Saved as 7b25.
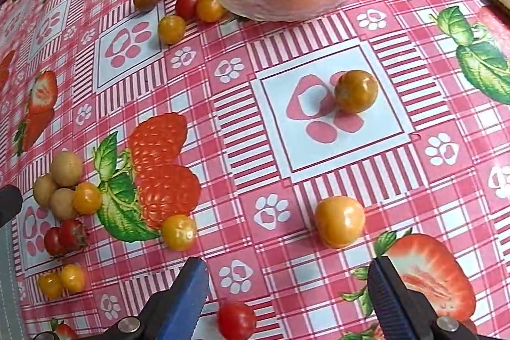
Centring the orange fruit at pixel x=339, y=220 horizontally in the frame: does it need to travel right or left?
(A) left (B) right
A
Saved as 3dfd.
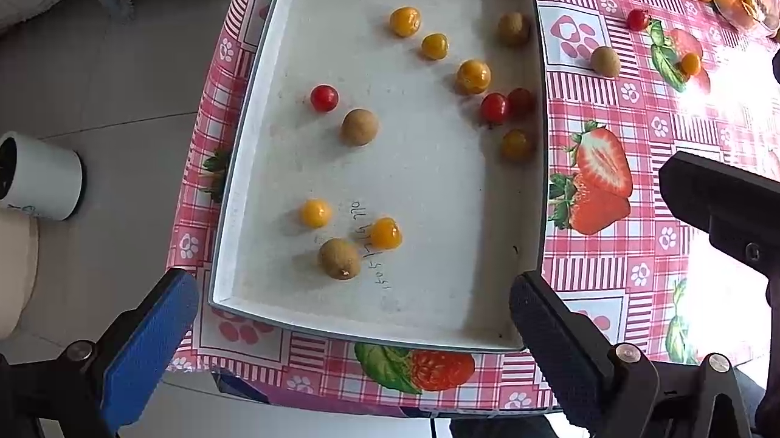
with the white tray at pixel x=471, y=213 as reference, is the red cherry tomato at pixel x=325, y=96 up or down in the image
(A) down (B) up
B
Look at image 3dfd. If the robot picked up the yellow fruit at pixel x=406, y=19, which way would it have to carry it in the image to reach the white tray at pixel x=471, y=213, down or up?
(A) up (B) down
B
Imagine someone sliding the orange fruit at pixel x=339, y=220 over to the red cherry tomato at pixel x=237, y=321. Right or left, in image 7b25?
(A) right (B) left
B
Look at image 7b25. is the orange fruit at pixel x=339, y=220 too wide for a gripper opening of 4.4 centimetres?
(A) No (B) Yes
A
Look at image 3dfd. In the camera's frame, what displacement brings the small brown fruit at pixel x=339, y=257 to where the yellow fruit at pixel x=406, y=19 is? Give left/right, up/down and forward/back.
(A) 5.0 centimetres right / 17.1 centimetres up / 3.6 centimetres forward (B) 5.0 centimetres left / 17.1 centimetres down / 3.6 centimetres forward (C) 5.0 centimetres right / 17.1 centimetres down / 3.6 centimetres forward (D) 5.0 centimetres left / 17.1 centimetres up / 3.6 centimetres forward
A
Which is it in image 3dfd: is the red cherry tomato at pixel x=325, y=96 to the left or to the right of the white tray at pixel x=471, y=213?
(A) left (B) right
A
